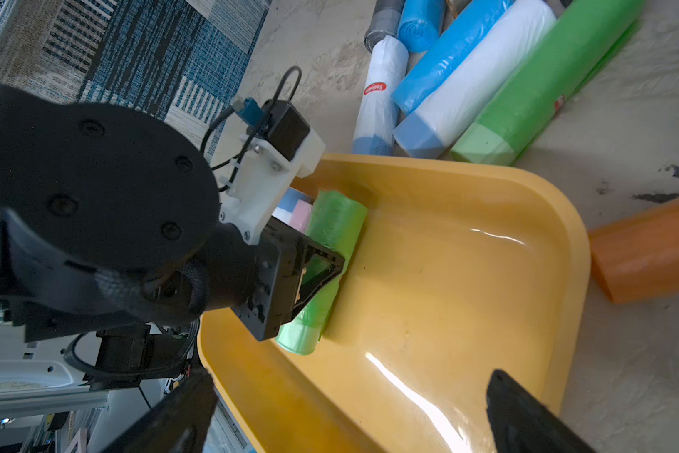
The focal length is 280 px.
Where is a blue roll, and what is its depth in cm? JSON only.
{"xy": [425, 5], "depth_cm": 31.1}
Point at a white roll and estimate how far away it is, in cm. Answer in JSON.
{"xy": [377, 114], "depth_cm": 30.6}
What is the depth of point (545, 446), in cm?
6.9
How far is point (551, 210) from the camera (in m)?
0.16
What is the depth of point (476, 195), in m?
0.20
